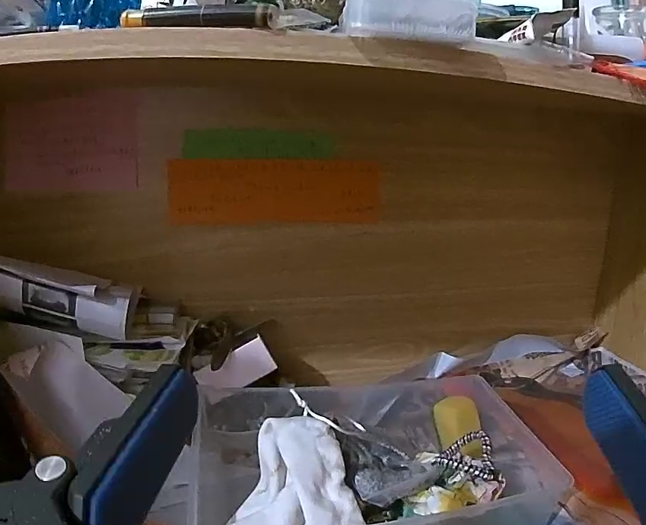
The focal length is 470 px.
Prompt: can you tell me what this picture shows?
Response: a wooden shelf unit with colored paper notes on its back panel, a clear plastic bin of odds and ends, and piles of papers, with blue and black gripper fingers at the edges.

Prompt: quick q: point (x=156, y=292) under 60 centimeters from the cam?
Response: Yep

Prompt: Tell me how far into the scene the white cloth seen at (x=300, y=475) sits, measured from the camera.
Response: It's about 27.3 centimeters away.

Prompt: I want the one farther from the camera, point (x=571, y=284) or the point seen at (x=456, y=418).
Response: Point (x=571, y=284) lies farther out.

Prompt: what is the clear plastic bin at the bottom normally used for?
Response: storing small items

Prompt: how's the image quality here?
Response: it's fairly soft and a bit grainy, but the main things are still easy to make out.

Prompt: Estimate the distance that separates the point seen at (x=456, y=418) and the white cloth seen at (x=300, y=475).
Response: Roughly 16.1 centimeters.

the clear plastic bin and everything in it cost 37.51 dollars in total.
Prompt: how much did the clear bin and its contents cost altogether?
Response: 37.51 dollars

